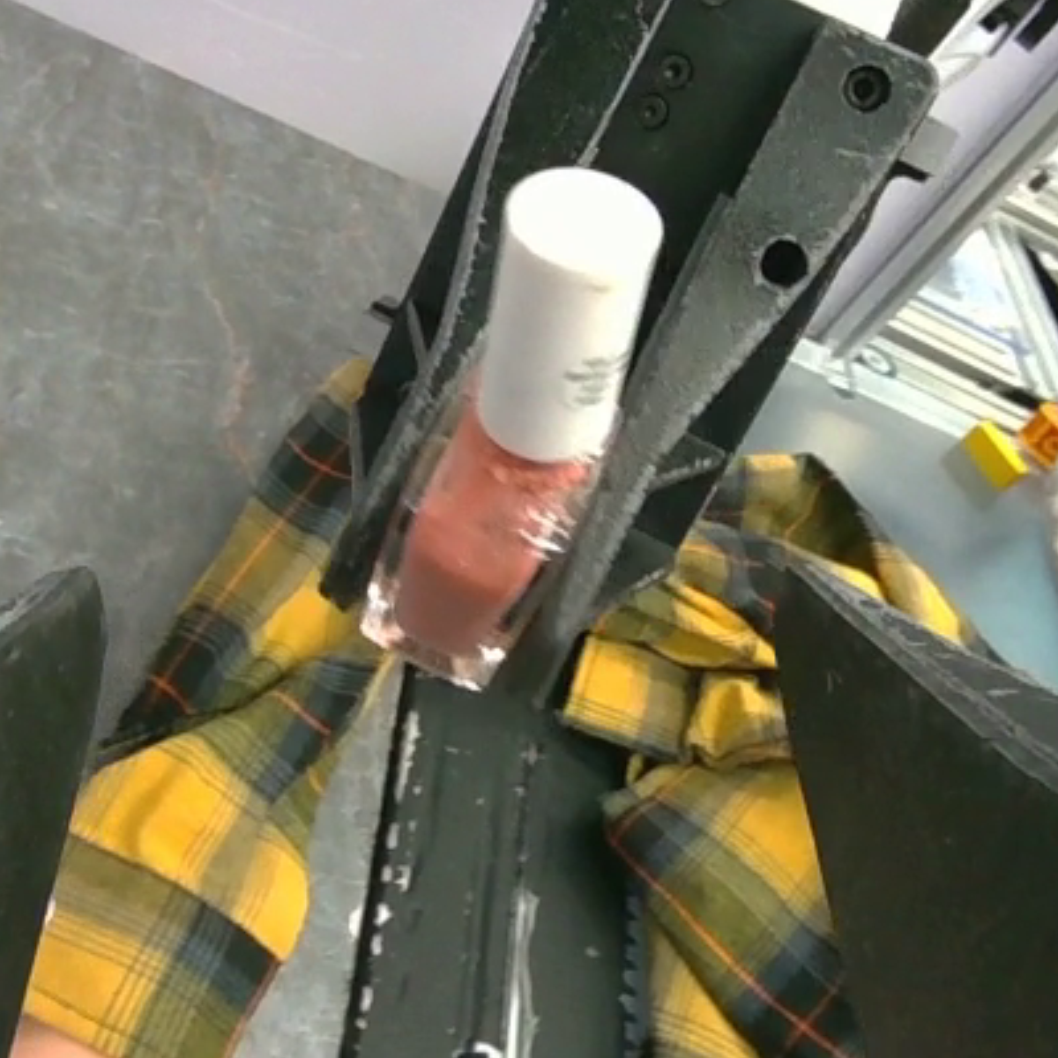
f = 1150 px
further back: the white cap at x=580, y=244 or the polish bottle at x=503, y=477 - the polish bottle
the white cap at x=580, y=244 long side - 3.3 centimetres
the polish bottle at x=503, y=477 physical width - 1.9 centimetres
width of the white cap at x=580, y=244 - 1.5 centimetres
